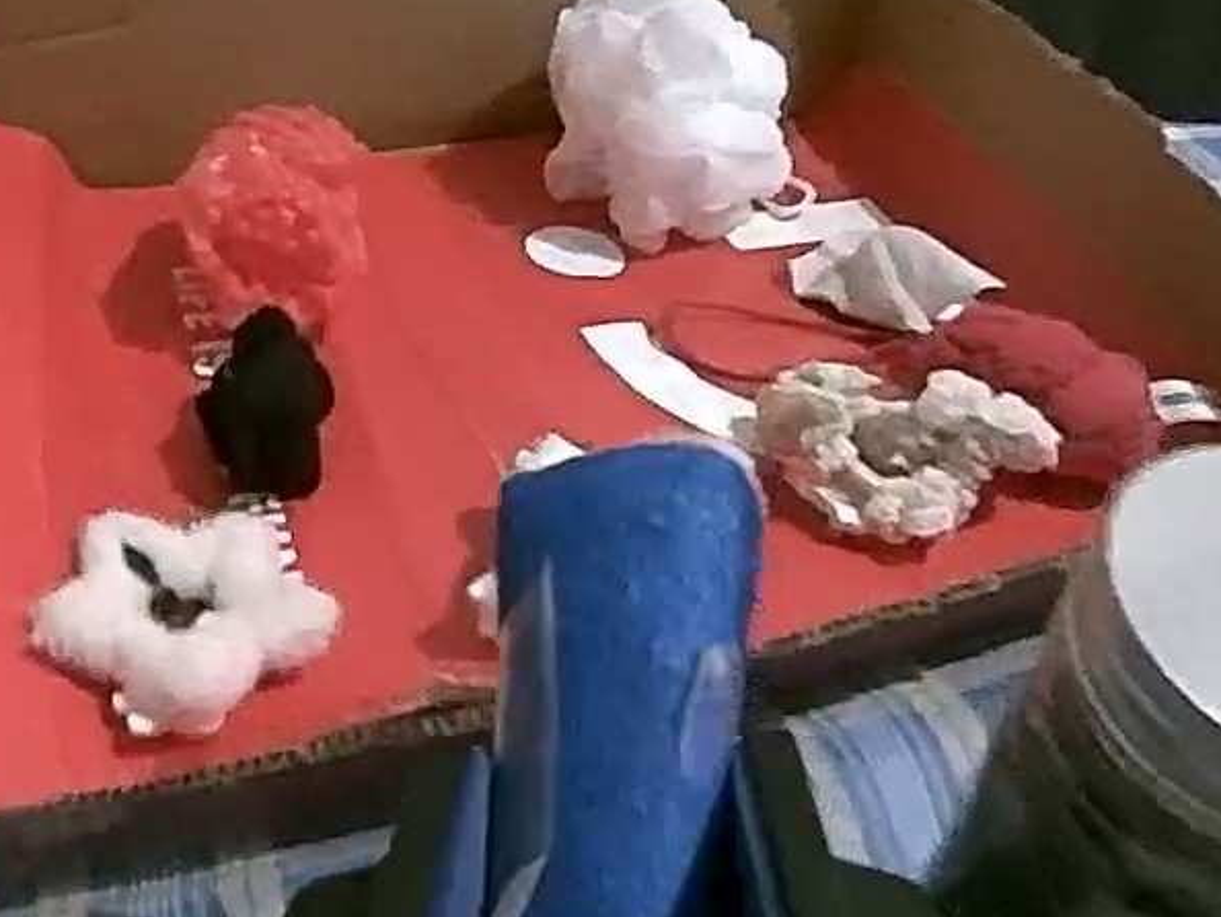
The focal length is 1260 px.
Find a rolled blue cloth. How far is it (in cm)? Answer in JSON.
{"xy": [632, 652], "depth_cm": 11.9}
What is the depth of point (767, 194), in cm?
41.5
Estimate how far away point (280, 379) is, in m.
0.294
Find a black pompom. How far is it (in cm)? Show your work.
Pixel: (257, 406)
Opposite edges: (236, 324), (301, 501)
Span in the image = sqrt((301 - 236)^2 + (501 - 324)^2) = 189 px
Real span ≈ 4.6 cm
Distance from the camera = focal length * real span / span in the image = 1260 * 4.6 / 189 = 30.7 cm
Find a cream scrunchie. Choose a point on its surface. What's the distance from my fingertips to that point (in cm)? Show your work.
Where the fingertips would meet: at (598, 781), depth ≈ 13.1 cm
Cream scrunchie: at (899, 447), depth ≈ 31.9 cm
Ahead = object depth - fingertip depth = 31.9 - 13.1 = 18.8 cm
Right of the fingertips ≈ 7.7 cm
Down from the fingertips ≈ -3.6 cm
Distance = sqrt(ahead^2 + right^2 + down^2) = sqrt(18.8^2 + 7.7^2 + (-3.6)^2) = 20.6 cm
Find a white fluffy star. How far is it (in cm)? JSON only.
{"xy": [175, 621], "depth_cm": 25.8}
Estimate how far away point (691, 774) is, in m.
0.113
